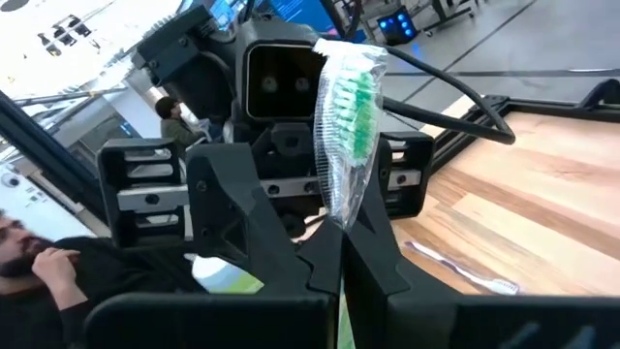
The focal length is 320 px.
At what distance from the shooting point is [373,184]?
14.6 centimetres

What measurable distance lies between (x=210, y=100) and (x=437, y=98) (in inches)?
117.48

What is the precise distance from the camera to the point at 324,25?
2.838ft

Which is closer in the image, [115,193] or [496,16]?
[115,193]

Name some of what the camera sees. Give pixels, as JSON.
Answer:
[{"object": "clear wrapper", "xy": [351, 116]}]

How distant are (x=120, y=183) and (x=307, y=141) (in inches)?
3.93

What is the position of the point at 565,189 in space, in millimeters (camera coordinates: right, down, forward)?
(377, 20, 461)

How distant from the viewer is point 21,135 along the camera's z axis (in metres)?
0.437

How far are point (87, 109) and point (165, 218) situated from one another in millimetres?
5155

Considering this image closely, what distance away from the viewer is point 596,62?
2098 mm

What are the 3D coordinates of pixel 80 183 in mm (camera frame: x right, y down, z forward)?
(-346, 12, 471)

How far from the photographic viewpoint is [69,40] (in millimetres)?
3975

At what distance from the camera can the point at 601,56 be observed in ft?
6.948

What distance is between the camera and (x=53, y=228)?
3.302m

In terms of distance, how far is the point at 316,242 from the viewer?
0.272 ft

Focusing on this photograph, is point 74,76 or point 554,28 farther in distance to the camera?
point 74,76

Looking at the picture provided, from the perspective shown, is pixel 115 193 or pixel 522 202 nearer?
pixel 115 193

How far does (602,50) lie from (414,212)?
2894 mm
